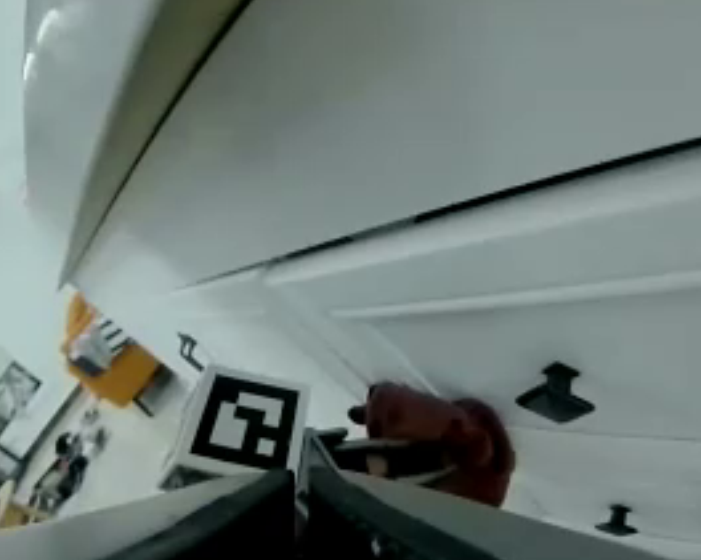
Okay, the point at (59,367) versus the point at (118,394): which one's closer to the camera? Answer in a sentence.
Comparing the point at (59,367) and the point at (118,394), the smaller distance from the camera belongs to the point at (118,394).
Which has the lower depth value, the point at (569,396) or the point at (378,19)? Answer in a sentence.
Between the point at (569,396) and the point at (378,19), the lens is nearest to the point at (378,19).
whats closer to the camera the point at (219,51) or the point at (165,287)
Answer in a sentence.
Between the point at (219,51) and the point at (165,287), the lens is nearest to the point at (219,51).
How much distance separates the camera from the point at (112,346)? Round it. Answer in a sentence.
The range from the camera to the point at (112,346) is 175 cm.
